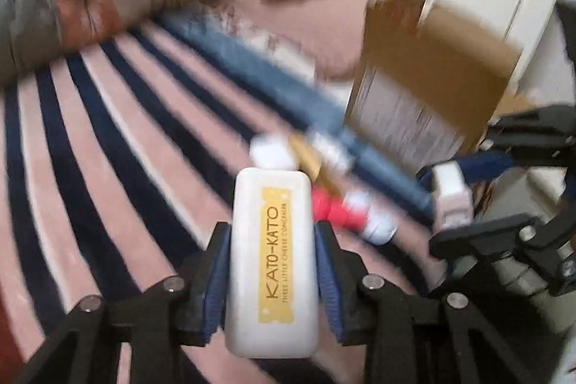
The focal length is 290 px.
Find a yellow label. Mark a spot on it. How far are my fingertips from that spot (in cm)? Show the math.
Where the fingertips would meet: pixel (271, 229), depth ~ 13.1 cm
Yellow label: pixel (274, 233), depth ~ 11.3 cm
Ahead = object depth - fingertip depth = 11.3 - 13.1 = -1.8 cm
Right of the fingertips ~ 0.1 cm
Down from the fingertips ~ -0.3 cm
Distance = sqrt(ahead**2 + right**2 + down**2) = sqrt((-1.8)**2 + 0.1**2 + (-0.3)**2) = 1.8 cm
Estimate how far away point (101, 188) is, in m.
0.255
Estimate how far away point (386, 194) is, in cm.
29.7
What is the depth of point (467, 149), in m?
0.234
